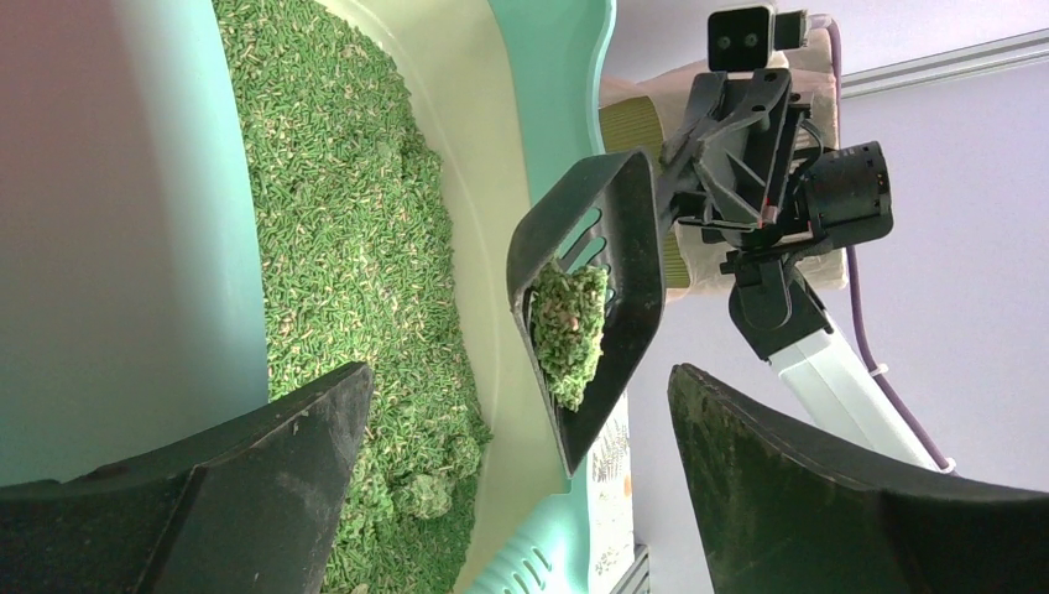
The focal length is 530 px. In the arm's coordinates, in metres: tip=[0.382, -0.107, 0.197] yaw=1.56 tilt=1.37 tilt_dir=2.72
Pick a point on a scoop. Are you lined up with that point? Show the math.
Scoop: at (619, 248)
Where the gripper would land, going straight down: (153, 390)
Offset right in the picture ~ 0.097 m
Offset up in the picture ~ 0.068 m
Picture right, in the arm's axes = (cos(yaw), sin(yaw)) = (cos(1.56), sin(1.56)) = (0.011, 1.000)
Picture up, in the arm's axes = (-sin(yaw), cos(yaw)) = (-1.000, 0.011)
Move = offset right * picture right + offset up * picture up = 0.097 * (0.011, 1.000) + 0.068 * (-1.000, 0.011) = (-0.067, 0.098) m
Target = tip + move = (0.382, -0.107) + (-0.067, 0.098) = (0.315, -0.009) m
Distance to move = sqrt((-0.067)**2 + 0.098**2) = 0.119 m
Lined up (within 0.02 m)? 0.119 >= 0.02, so no
